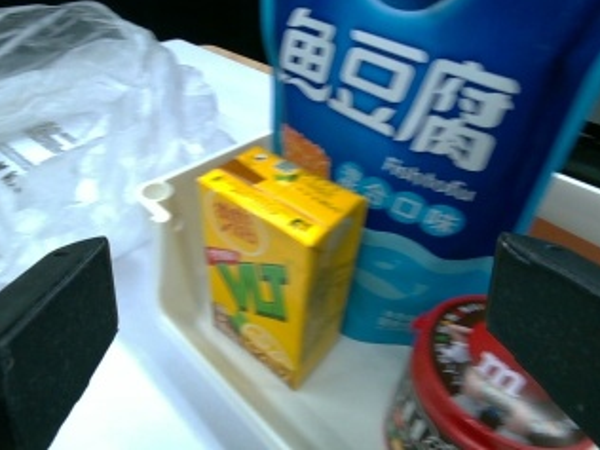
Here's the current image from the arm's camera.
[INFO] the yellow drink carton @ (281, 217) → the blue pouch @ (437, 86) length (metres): 0.079
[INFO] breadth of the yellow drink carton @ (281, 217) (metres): 0.073
